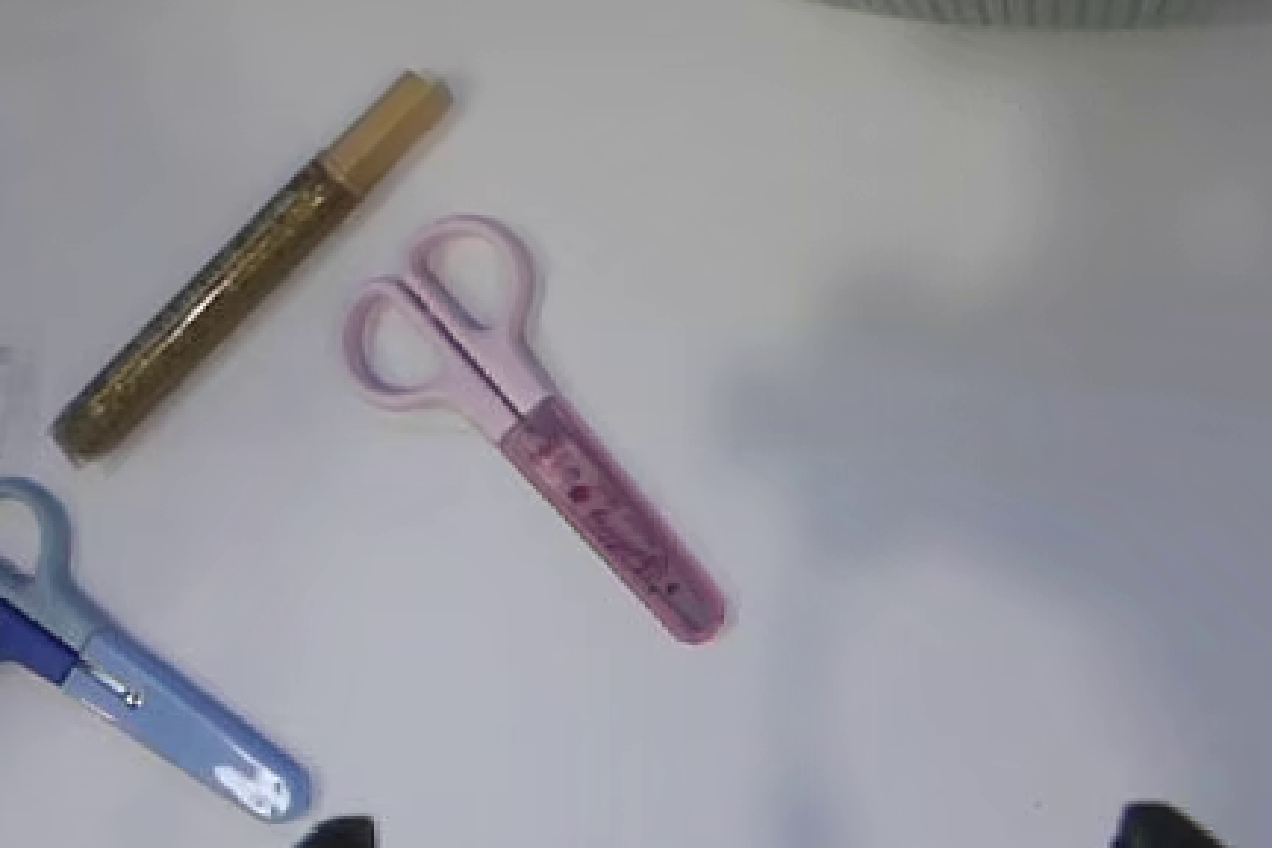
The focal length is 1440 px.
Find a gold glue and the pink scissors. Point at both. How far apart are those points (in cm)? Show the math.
Gold glue: at (257, 263), depth ~ 35.8 cm
Pink scissors: at (540, 428), depth ~ 34.6 cm
Difference in the image plane ~ 8.2 cm
Depth difference = 35.8 - 34.6 = 1.2 cm
Distance = sqrt(difference in the image plane**2 + depth difference**2) = sqrt(8.2**2 + 1.2**2) = 8.3 cm
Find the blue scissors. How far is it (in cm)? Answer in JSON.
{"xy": [80, 675], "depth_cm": 36.2}
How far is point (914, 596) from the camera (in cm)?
32.8
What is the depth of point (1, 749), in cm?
37.2
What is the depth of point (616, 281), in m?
0.35
